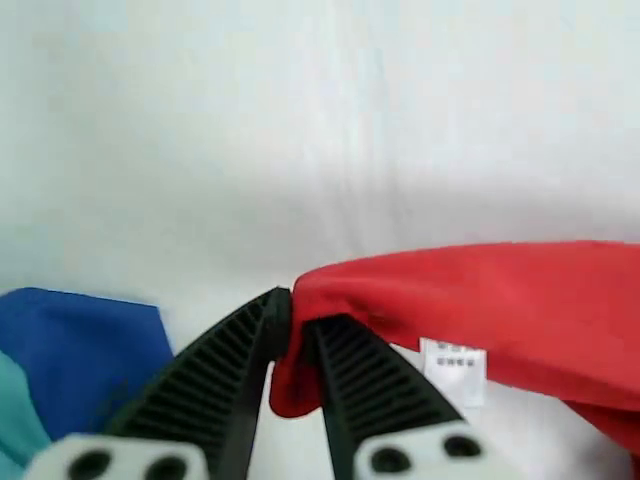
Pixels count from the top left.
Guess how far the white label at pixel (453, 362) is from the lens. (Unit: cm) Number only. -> 12.8
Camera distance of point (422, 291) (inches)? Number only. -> 5.1
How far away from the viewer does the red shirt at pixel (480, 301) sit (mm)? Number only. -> 130
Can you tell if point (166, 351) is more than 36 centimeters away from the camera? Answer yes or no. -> no
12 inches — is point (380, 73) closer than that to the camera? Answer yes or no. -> yes
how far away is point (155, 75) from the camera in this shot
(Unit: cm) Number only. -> 19.2
